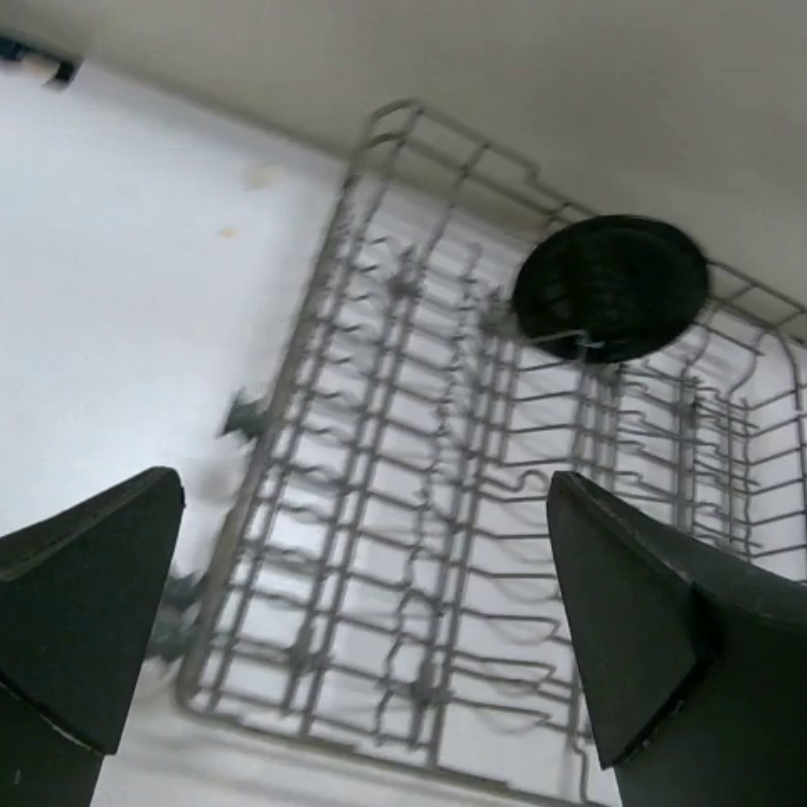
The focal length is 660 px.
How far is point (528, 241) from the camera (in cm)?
60.9
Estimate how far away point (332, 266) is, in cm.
51.6
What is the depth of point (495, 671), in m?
0.447
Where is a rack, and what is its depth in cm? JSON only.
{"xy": [384, 626], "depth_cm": 43.1}
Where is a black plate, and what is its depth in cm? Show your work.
Location: (622, 281)
Opposite edges: (513, 289), (708, 289)
Span in the image = 708 − 513 = 195 px
True span ≈ 14.4 cm
Depth = focal length × true span ÷ span in the image = 660 × 14.4 ÷ 195 = 48.7 cm
